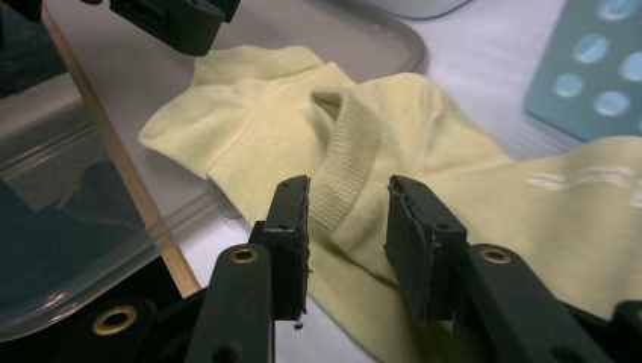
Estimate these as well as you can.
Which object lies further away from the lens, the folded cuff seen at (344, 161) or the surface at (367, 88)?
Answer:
The surface at (367, 88) is more distant.
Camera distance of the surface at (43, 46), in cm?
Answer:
About 23.3 cm.
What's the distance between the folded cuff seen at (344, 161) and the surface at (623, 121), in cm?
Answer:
About 10.3 cm, straight-line.
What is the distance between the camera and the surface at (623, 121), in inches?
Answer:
The camera is 4.6 in from the surface at (623, 121).
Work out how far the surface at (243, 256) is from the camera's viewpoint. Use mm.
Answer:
Roughly 65 mm.
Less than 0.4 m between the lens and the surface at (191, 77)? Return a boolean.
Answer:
True
